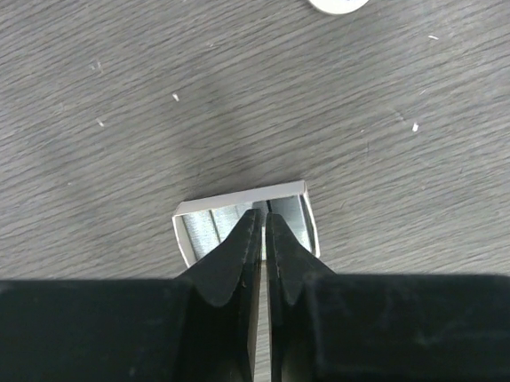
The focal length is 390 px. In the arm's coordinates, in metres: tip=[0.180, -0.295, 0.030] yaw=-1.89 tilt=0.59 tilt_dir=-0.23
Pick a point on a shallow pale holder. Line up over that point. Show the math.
Shallow pale holder: at (206, 217)
Where the gripper would land: (262, 206)
Offset right in the picture ≈ -0.023 m
Offset up in the picture ≈ -0.003 m
Picture right, in the arm's axes = (cos(yaw), sin(yaw)) = (cos(-1.89), sin(-1.89)) = (-0.314, -0.949)
Picture up, in the arm's axes = (-sin(yaw), cos(yaw)) = (0.949, -0.314)
Move = offset right × picture right + offset up × picture up = -0.023 × (-0.314, -0.949) + (-0.003) × (0.949, -0.314) = (0.004, 0.023) m
Target = tip + move = (0.180, -0.295) + (0.004, 0.023) = (0.184, -0.272) m
Length of the move = √(0.004² + 0.023²) = 0.023 m
Already lined up (within 0.02 m)? 0.023 ≥ 0.02, so no
